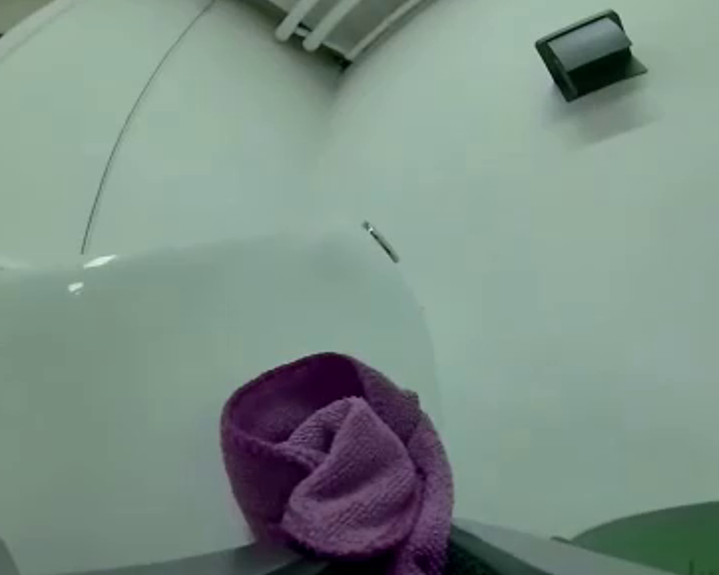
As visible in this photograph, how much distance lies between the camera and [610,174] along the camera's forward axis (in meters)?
0.39

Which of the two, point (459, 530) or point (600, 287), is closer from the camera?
point (459, 530)

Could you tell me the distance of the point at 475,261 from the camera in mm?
534

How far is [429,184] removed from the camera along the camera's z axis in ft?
2.40

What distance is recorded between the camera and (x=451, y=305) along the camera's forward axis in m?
0.54

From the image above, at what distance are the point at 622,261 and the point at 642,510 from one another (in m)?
0.33

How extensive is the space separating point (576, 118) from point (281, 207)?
108.6 centimetres

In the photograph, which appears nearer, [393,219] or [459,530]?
[459,530]

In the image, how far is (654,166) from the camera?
1.088 feet

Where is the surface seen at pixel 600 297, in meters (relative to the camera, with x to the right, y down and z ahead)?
(0.325, -0.003, 0.338)

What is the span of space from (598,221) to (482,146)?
33.9 centimetres

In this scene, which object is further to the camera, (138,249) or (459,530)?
(138,249)

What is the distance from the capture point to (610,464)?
24.0cm

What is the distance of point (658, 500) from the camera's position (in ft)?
0.58

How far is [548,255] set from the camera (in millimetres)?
425

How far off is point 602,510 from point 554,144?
0.60m

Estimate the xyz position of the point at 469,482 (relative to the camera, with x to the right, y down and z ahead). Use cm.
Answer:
(16.2, 29.1, 36.9)

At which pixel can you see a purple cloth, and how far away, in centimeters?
(341, 476), 7.7 centimeters
